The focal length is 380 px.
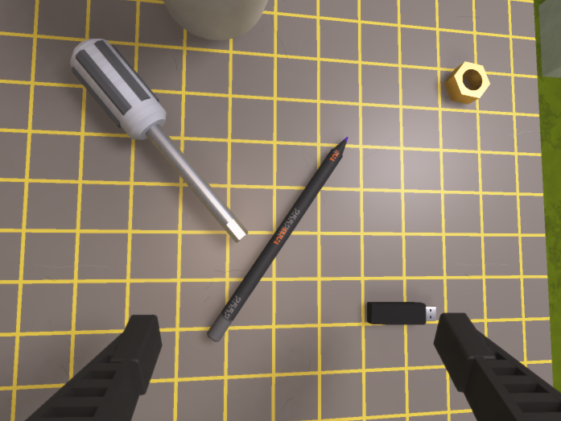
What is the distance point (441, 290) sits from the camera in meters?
0.213

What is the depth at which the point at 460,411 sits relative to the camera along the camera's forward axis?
20.9 centimetres

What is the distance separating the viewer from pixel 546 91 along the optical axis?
1.282 m

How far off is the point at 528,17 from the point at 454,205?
5.10 inches

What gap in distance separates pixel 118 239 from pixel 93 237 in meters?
0.012

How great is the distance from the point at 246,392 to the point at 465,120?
19.4cm

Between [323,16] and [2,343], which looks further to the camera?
[323,16]

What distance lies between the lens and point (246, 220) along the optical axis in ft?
0.650

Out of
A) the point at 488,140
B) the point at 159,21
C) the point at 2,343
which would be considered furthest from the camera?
the point at 488,140

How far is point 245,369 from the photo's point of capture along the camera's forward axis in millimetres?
192

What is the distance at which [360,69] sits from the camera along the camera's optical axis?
215 millimetres

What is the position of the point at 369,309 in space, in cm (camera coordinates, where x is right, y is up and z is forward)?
(4.7, -5.2, 20.2)

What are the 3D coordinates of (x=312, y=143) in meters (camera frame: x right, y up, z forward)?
(0.017, 0.036, 0.207)

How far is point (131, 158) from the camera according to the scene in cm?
19.1

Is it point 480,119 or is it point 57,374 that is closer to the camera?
point 57,374

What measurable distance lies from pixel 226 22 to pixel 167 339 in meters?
0.157

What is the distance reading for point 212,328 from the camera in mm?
186
